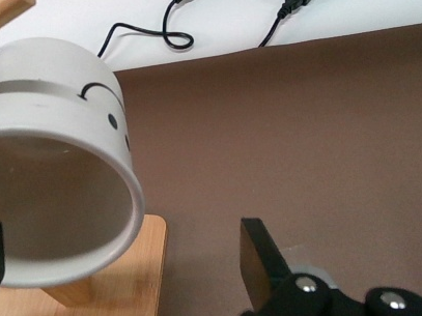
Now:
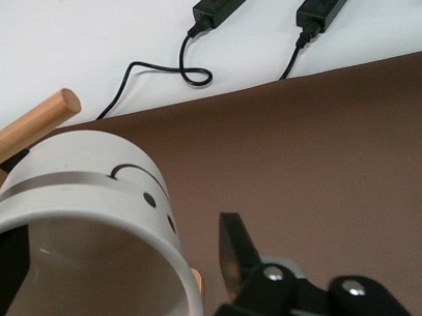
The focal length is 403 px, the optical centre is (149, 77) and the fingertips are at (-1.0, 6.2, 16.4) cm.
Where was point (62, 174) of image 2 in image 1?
[33, 83]
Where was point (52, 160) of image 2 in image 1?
[23, 66]
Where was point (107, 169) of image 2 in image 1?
[77, 86]
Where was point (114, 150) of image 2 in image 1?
[85, 67]
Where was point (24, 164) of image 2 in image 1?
out of view
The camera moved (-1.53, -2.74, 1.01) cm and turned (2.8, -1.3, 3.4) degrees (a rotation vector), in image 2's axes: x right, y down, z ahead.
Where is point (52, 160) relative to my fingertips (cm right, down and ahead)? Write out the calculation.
In image 1: (23, 66)
Lens distortion: small
Corrected for the turn = (23, 66) rotated by (-2.8, 1.3, -3.4) degrees = (33, 93)
Disparity in y = 93 - 160 = -67 px
Pixels from centre = 93 - 77 = 16 px
Depth = (focal length * move down - pixels from centre * move ahead) / disparity = (403 * (-2.74) - 16 * 1.01) / (-67) = (-1104.22 - 16.16) / (-67) = -1120.38 / (-67) = 16.7 cm
Right of the camera = (x - centre x) * depth / focal length = (52 - 149) * 16.7 / 403 = -4.0 cm
Down from the camera = (y - centre y) * depth / focal length = (160 - 77) * 16.7 / 403 = 3.4 cm
From the fingertips = (right, down, depth) - fingertips = (-4.0, 3.4, 16.7) - (-1.0, 6.2, 16.4) = (-3.0, -2.8, 0.3) cm
Is that point where the fingertips would close? no
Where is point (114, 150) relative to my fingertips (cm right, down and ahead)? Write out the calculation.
In image 1: (85, 67)
Lens distortion: small
Corrected for the turn = (85, 67) rotated by (-2.8, 1.3, -3.4) degrees = (94, 90)
Disparity in y = 90 - 150 = -60 px
Pixels from centre = 90 - 77 = 13 px
Depth = (focal length * move down - pixels from centre * move ahead) / disparity = (403 * (-2.74) - 13 * 1.01) / (-60) = (-1104.22 - 13.13) / (-60) = -1117.35 / (-60) = 18.6 cm
Right of the camera = (x - centre x) * depth / focal length = (114 - 149) * 18.6 / 403 = -1.6 cm
Down from the camera = (y - centre y) * depth / focal length = (150 - 77) * 18.6 / 403 = 3.4 cm
From the fingertips = (right, down, depth) - fingertips = (-1.6, 3.4, 18.6) - (-1.0, 6.2, 16.4) = (-0.6, -2.8, 2.2) cm
Is that point where the fingertips would close? no
